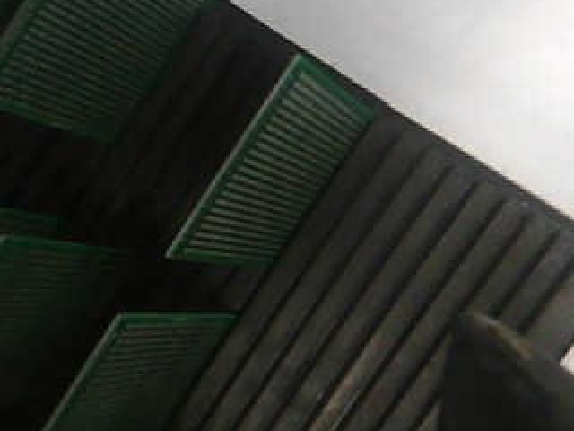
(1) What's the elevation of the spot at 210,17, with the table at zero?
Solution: About 0.03m
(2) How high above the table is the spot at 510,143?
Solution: About 0.00m
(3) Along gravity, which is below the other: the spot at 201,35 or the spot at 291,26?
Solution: The spot at 291,26
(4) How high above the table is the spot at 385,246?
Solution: About 0.03m
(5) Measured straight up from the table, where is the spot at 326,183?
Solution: About 0.03m
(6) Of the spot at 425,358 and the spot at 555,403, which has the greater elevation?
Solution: The spot at 555,403
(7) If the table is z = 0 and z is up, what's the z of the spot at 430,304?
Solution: About 0.03m
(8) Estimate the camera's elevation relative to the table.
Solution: About 0.32m
